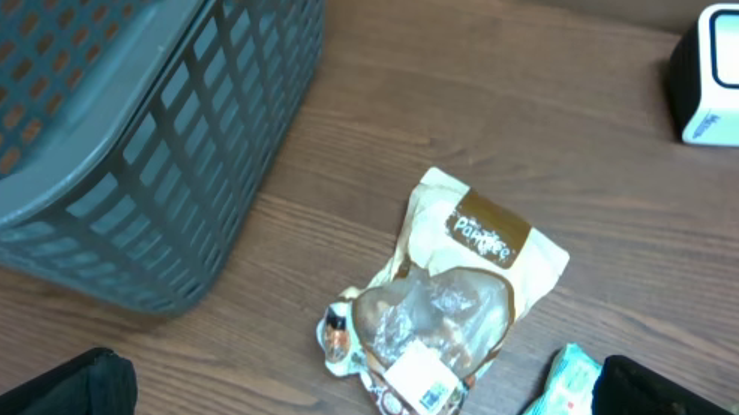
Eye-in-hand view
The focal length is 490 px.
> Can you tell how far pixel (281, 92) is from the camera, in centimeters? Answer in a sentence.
The distance from the camera to pixel (281, 92) is 42.6 centimeters.
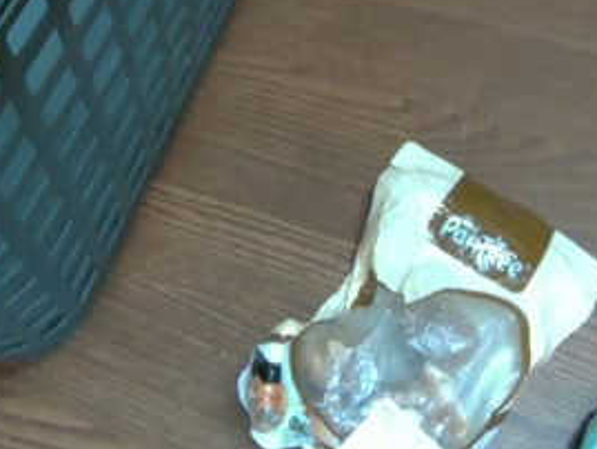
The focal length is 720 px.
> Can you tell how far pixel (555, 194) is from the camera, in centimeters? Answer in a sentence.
The distance from the camera to pixel (555, 194) is 48.3 centimeters.
